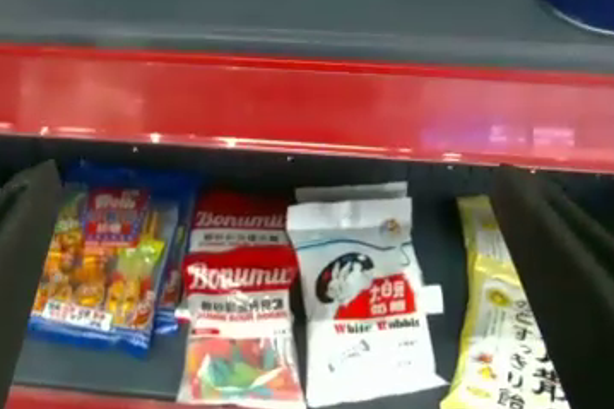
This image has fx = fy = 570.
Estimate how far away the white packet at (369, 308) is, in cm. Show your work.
True size ≈ 20.7 cm
Opposite edges: (357, 201), (379, 395)
Apparent size = √((379 - 357)² + (395 - 201)²) = 195 px
Depth = focal length × true size / apparent size = 570 × 20.7 / 195 = 60.5 cm
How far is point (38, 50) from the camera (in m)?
0.245
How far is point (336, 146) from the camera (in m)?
0.245
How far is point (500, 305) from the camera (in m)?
0.600
